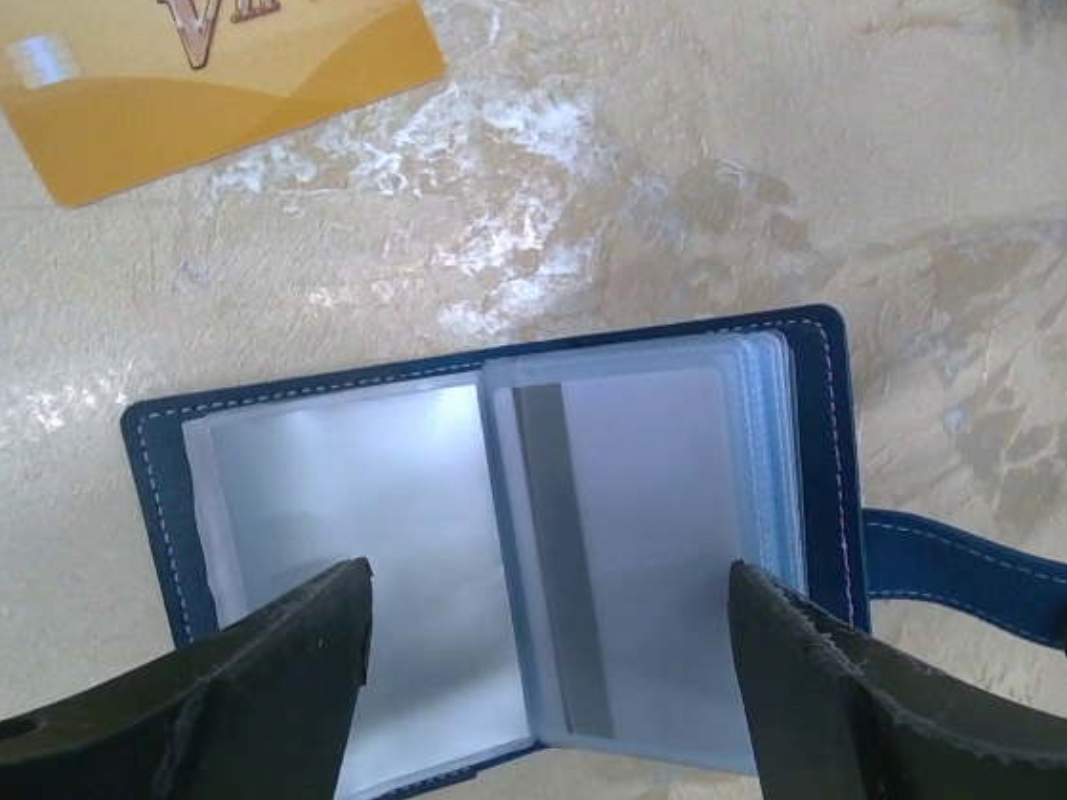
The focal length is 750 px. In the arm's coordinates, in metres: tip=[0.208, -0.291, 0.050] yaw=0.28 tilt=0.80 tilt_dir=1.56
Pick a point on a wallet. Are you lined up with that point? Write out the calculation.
Wallet: at (552, 501)
Spot straight below the gripper: (517, 550)
Offset right in the image ≈ 0.006 m
Offset up in the image ≈ 0.012 m
Image right, in the arm's axes = (cos(yaw), sin(yaw)) = (cos(0.28), sin(0.28)) = (0.961, 0.276)
Image up, in the arm's axes = (-sin(yaw), cos(yaw)) = (-0.276, 0.961)
Move = offset right × image right + offset up × image up = 0.006 × (0.961, 0.276) + 0.012 × (-0.276, 0.961) = (0.002, 0.013) m
New position = tip + move = (0.208, -0.291) + (0.002, 0.013) = (0.210, -0.278) m
Length of the move = √(0.002² + 0.013²) = 0.013 m
Lined up (within 0.02 m)? 0.013 < 0.02, so yes
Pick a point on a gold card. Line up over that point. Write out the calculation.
Gold card: at (125, 86)
Spot straight below the gripper: (517, 550)
Offset right in the image ≈ -0.079 m
Offset up in the image ≈ 0.097 m
Image right, in the arm's axes = (cos(yaw), sin(yaw)) = (cos(0.28), sin(0.28)) = (0.961, 0.276)
Image up, in the arm's axes = (-sin(yaw), cos(yaw)) = (-0.276, 0.961)
Move = offset right × image right + offset up × image up = -0.079 × (0.961, 0.276) + 0.097 × (-0.276, 0.961) = (-0.103, 0.071) m
New position = tip + move = (0.208, -0.291) + (-0.103, 0.071) = (0.105, -0.220) m
Length of the move = √((-0.103)² + 0.071²) = 0.125 m
Already lined up (within 0.02 m)? 0.125 ≥ 0.02, so no
